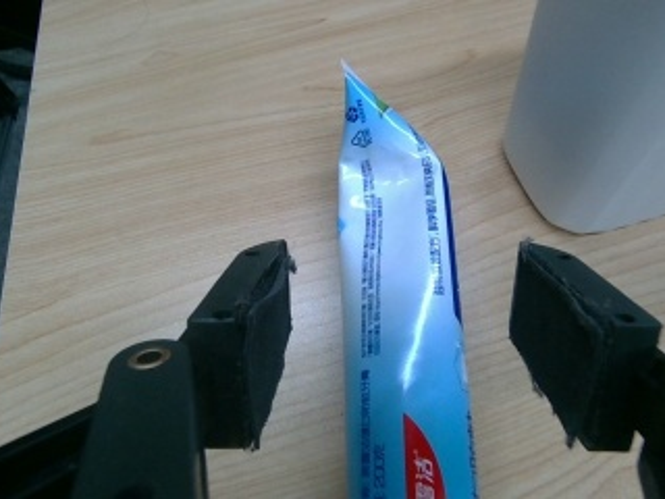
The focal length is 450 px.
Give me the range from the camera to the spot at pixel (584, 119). ~5.6 in.
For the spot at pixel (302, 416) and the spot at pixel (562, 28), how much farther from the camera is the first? ~1.0 in.
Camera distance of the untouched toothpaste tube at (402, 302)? ~5.8 in.
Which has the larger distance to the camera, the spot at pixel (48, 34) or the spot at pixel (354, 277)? The spot at pixel (48, 34).
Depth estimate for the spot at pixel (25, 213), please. ~9.0 in.
